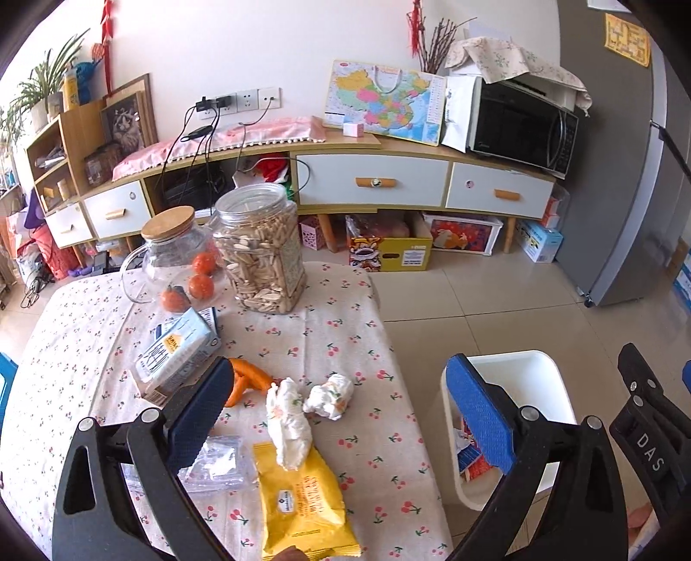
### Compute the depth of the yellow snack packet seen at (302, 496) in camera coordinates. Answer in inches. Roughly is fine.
The depth is 7 inches.

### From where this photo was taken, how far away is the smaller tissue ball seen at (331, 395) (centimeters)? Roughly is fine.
24 centimeters, roughly.

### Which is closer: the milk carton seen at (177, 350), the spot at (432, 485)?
The spot at (432, 485) sits closer.

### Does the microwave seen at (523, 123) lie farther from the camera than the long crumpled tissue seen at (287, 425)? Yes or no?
Yes.

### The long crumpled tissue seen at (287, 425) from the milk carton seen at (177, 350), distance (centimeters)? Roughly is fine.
15 centimeters or so.

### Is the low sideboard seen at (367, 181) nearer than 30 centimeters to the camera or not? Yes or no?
No.

